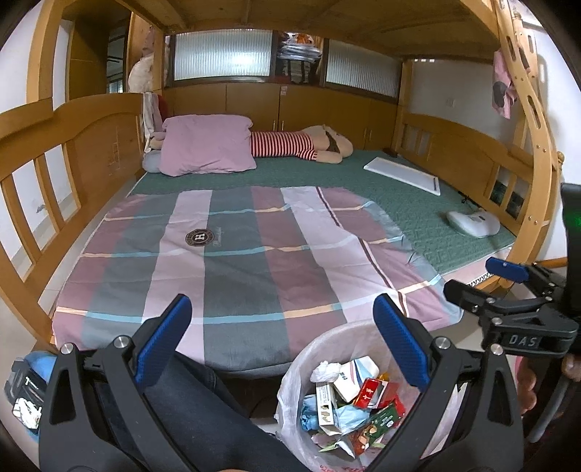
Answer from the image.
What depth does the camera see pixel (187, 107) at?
I'd say 1.30 meters.
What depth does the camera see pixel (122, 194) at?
I'd say 0.82 meters.
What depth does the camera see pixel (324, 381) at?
I'd say 0.33 meters.
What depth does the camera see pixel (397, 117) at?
I'd say 1.60 meters.
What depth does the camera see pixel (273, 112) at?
I'd say 1.45 meters.
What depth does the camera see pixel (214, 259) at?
I'd say 0.53 meters.
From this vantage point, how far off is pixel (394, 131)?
Close to 1.68 meters.
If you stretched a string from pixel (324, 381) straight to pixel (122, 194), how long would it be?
Roughly 1.04 meters in a straight line.
